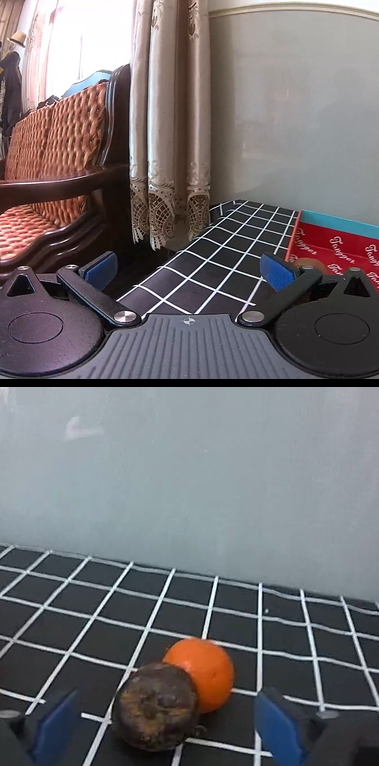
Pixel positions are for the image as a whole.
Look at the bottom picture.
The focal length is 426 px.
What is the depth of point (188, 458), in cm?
37.1
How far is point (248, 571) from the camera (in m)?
0.40
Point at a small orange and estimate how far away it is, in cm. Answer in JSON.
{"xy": [201, 673], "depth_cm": 20.2}
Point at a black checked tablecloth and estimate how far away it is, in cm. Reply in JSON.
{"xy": [352, 663], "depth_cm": 27.4}
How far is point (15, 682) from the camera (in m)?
0.22
